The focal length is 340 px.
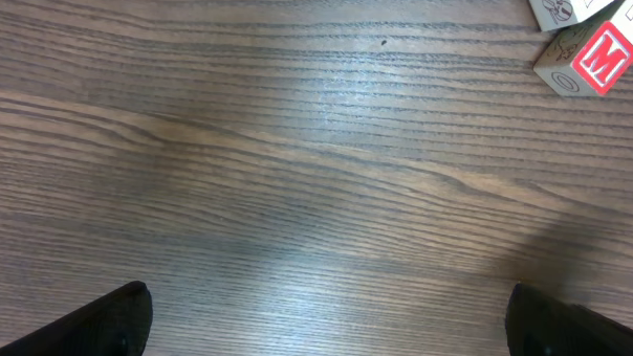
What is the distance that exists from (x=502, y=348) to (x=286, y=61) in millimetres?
271

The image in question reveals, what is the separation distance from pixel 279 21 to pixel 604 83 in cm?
18.8

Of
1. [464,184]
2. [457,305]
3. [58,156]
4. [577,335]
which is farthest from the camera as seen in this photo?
[457,305]

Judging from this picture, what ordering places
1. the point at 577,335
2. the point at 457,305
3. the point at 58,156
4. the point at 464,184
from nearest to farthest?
the point at 577,335 → the point at 58,156 → the point at 464,184 → the point at 457,305

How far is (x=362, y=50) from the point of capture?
7.96 inches

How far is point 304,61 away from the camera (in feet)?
0.657

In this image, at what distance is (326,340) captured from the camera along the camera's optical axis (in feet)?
0.810

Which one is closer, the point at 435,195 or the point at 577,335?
the point at 577,335

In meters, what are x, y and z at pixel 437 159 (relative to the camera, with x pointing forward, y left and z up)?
(0.222, -0.080, 0.012)

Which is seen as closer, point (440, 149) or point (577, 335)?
point (577, 335)

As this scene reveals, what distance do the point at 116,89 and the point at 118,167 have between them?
45 millimetres

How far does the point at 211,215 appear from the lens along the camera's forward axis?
0.709ft

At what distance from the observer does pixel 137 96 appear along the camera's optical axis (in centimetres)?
19.6

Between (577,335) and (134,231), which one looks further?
(134,231)

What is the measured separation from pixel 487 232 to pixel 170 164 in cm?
21.8

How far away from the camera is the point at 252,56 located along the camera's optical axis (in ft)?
0.646

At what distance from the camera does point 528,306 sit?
79 mm

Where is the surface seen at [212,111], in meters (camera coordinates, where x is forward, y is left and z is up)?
(0.202, 0.061, 0.039)

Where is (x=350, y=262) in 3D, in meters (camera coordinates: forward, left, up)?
(0.233, -0.024, -0.058)

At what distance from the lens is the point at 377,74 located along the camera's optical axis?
20.6 cm

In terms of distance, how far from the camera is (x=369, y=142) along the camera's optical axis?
0.215 metres

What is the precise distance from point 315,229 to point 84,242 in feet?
0.475

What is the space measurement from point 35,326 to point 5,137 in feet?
0.403
